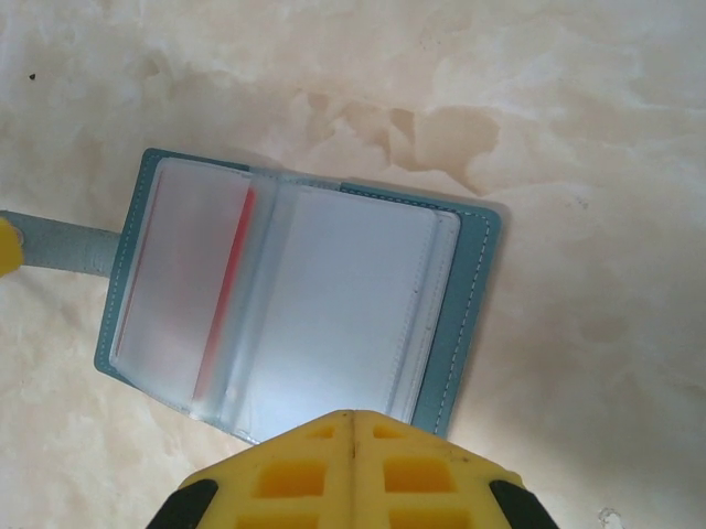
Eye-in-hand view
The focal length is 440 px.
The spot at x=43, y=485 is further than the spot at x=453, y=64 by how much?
It's 5.6 centimeters deeper.
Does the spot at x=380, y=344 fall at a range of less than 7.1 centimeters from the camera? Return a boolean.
False
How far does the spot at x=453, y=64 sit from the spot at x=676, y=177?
It's about 7.8 centimeters.
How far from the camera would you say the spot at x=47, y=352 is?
I'd estimate 21.5 centimeters.
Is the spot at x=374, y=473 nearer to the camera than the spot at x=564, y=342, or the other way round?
It's the spot at x=374, y=473.
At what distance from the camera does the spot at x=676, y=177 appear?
Somewhere near 12.3 centimeters.
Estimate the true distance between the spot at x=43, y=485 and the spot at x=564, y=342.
Best guess: 24.0 centimeters.
